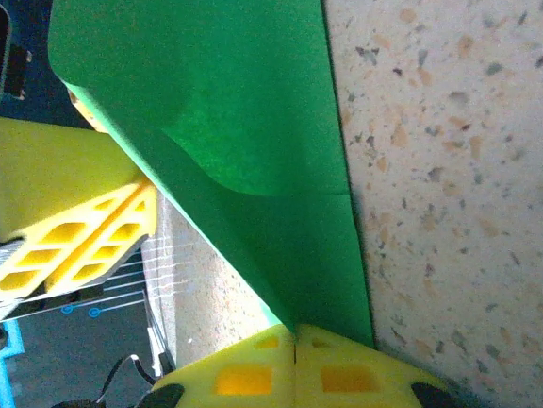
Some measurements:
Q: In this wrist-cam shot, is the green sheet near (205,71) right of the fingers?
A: Nope.
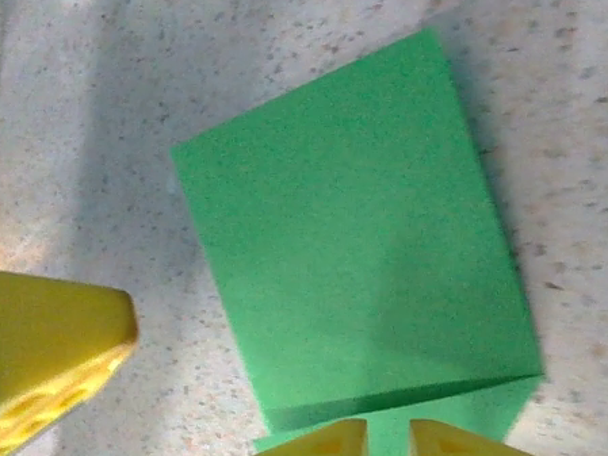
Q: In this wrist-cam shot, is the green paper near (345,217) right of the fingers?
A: Nope.
